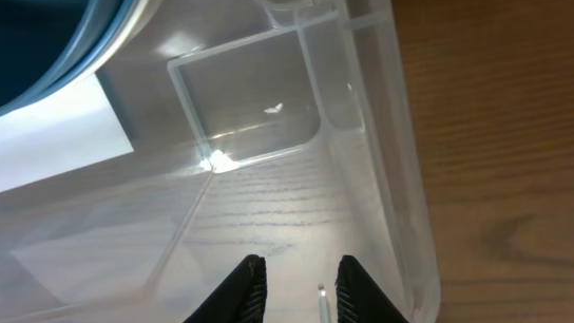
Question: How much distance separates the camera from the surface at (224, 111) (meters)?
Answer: 0.204 meters

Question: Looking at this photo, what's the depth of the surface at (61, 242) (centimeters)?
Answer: 24.7 centimeters

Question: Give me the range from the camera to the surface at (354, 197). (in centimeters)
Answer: 22.4 centimeters

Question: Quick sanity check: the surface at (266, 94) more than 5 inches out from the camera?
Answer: yes

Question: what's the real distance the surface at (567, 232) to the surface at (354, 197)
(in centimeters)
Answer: 15.1 centimeters

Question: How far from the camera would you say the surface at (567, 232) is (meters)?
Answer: 0.227 meters

